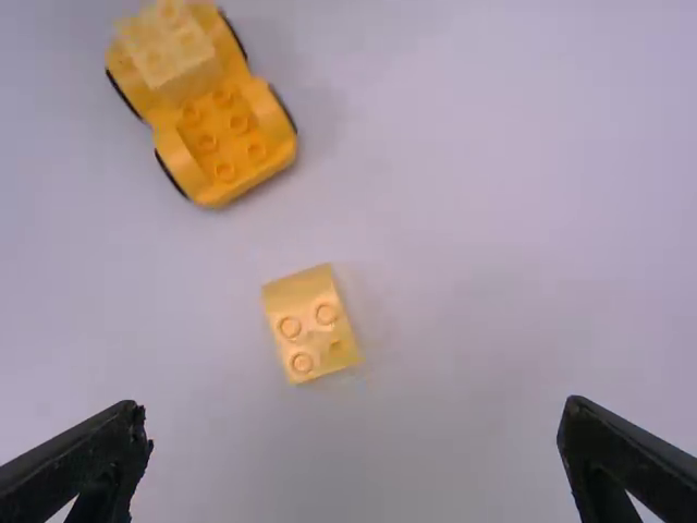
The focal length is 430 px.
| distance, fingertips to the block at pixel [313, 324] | 7.7 cm |
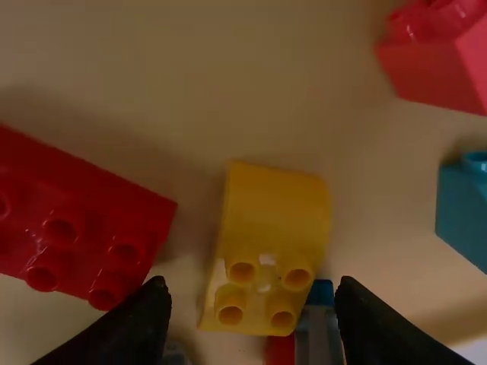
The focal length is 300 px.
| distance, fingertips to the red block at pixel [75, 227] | 5.4 cm |
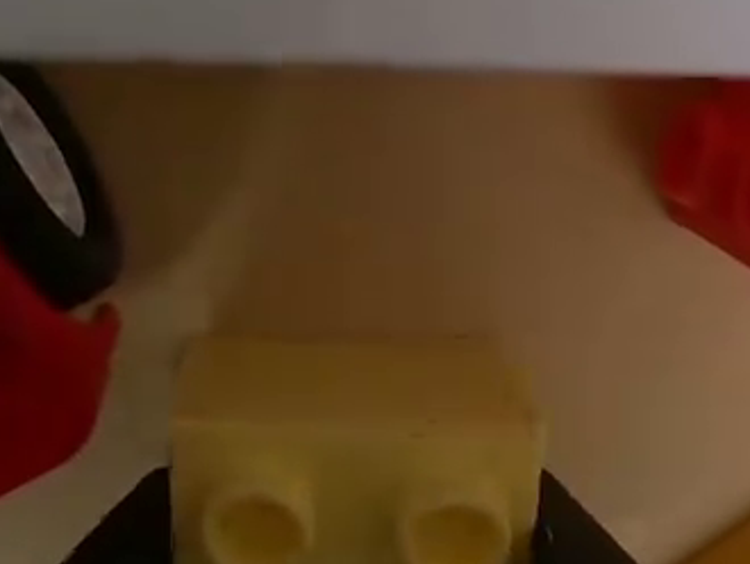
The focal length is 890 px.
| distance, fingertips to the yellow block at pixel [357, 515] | 1.7 cm |
